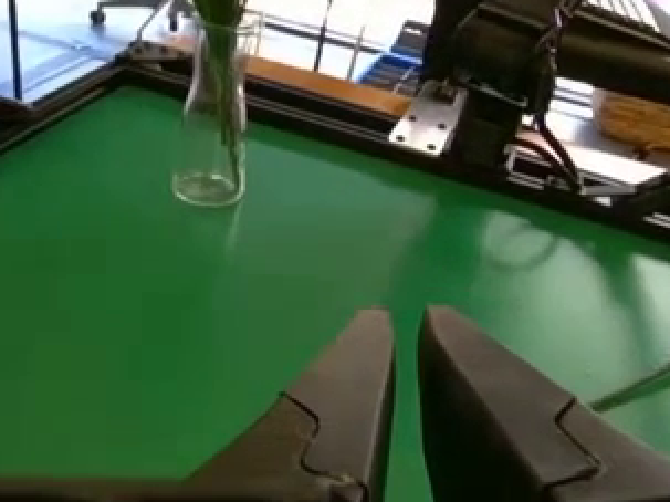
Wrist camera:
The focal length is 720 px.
**Question:** Given the point at column 118, row 430 and the point at column 220, row 339, return the one closer to the camera.
**Answer:** The point at column 118, row 430.

**Question:** what is distance of the point at column 604, row 118 to the camera
I need it in millimeters.
**Answer:** 2663 mm.

**Question:** Which is more close to camera, the point at column 602, row 374 or the point at column 465, row 60?
**Answer:** The point at column 602, row 374.

**Question:** The point at column 122, row 87 closer than 1600 mm to the lens? (Y/N)
**Answer:** Y.

**Question:** How far away from the viewer does the point at column 379, row 301 sit? I need it in millimeters.
**Answer:** 497 mm.

**Question:** how far is the point at column 604, row 118 from the point at column 465, row 60 in real life
I need it in millimeters.
**Answer:** 2260 mm.

